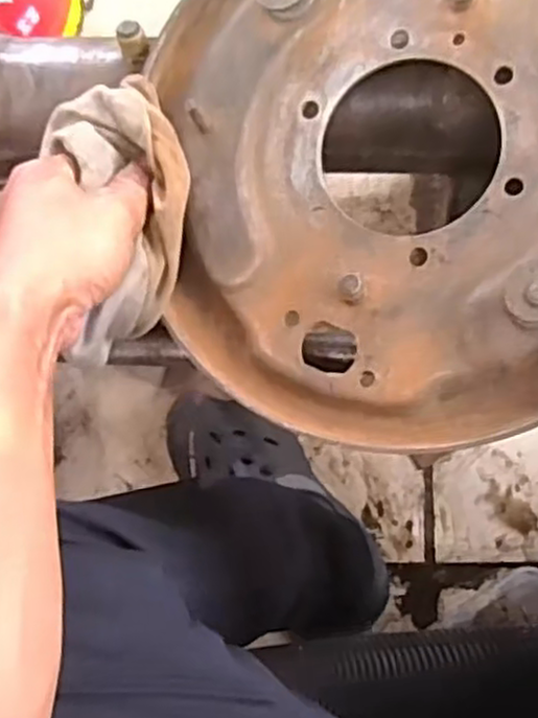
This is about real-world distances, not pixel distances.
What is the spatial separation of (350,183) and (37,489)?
537 mm

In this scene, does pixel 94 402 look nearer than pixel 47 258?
No

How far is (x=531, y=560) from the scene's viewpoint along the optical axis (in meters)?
0.706

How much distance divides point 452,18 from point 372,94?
2.32 inches

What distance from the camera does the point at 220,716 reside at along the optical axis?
35.1cm

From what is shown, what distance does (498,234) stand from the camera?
1.263 feet

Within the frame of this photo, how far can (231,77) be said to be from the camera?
440 mm

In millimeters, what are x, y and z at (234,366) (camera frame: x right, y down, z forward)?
(-18, 6, 419)

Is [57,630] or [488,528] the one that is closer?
[57,630]

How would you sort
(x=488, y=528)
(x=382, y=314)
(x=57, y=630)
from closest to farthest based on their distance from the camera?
(x=57, y=630) → (x=382, y=314) → (x=488, y=528)

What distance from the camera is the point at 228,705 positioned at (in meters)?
0.357

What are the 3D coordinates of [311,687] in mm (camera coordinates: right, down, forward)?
(30, 234, 520)

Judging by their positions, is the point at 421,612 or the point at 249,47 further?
the point at 421,612

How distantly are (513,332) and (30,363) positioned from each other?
227 mm

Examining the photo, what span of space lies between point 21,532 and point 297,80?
0.270m

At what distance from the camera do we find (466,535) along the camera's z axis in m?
0.724

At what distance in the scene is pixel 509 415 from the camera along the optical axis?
0.379 metres

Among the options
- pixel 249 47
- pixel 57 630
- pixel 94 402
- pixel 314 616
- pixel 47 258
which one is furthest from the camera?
pixel 94 402

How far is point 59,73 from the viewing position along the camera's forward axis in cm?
47.9

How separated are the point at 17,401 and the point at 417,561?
0.504 m

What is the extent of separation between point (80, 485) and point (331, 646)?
378 mm

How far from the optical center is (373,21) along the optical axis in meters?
0.420

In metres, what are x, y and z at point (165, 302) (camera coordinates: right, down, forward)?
(-0.054, -0.028, 0.422)
